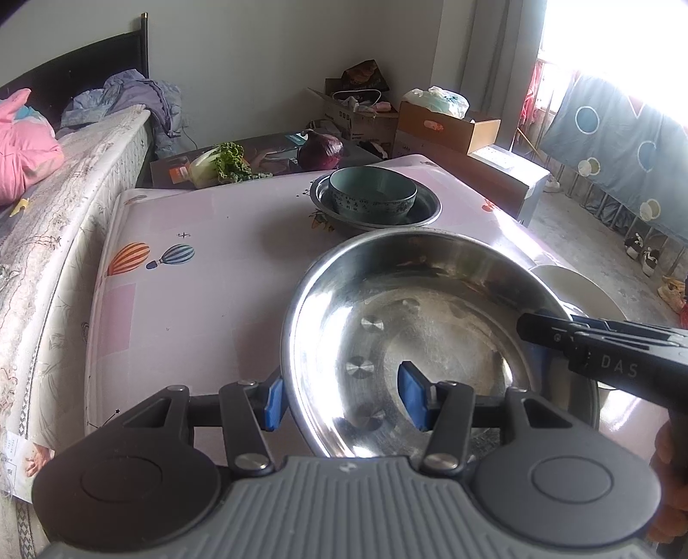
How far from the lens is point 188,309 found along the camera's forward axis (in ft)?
0.963

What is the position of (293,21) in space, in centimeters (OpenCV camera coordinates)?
(-29.8, -151.5, 128.5)

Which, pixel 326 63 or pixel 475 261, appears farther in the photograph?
pixel 326 63

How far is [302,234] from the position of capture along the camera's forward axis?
0.399 metres

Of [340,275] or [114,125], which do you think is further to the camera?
[114,125]

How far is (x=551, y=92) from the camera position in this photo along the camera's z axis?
1.800m

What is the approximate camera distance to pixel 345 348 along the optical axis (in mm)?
180

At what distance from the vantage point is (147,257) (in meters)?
0.344

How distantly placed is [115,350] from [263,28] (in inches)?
71.74

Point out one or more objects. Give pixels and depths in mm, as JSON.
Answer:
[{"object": "pink table", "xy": [207, 224], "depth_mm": 404}]

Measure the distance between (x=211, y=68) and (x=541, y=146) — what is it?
246.0cm

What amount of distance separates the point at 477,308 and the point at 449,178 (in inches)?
18.51

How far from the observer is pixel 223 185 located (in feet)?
1.627

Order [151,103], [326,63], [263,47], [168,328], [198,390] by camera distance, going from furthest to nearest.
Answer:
[326,63] → [263,47] → [151,103] → [168,328] → [198,390]

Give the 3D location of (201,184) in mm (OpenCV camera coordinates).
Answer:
(-283, -213, 552)

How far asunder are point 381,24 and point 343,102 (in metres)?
0.570

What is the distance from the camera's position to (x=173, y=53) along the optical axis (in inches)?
44.89

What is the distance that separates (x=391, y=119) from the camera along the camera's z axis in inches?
58.47
